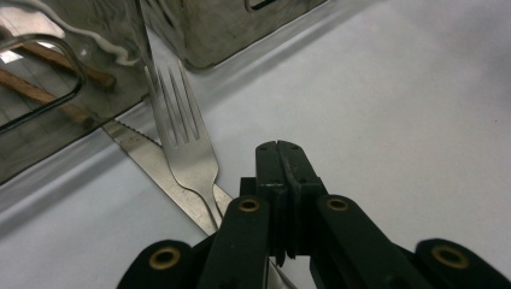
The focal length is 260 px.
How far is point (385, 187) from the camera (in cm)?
15.0
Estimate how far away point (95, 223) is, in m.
0.12
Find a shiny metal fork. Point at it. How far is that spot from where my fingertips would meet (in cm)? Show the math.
Where the fingertips would meet: at (277, 161), depth ~ 11.4 cm
Shiny metal fork: at (187, 146), depth ~ 13.9 cm
Ahead = object depth - fingertip depth = 13.9 - 11.4 = 2.5 cm
Right of the fingertips ~ -4.6 cm
Down from the fingertips ~ -0.7 cm
Total distance = sqrt(ahead**2 + right**2 + down**2) = sqrt(2.5**2 + (-4.6)**2 + (-0.7)**2) = 5.3 cm
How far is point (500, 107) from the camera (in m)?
0.19
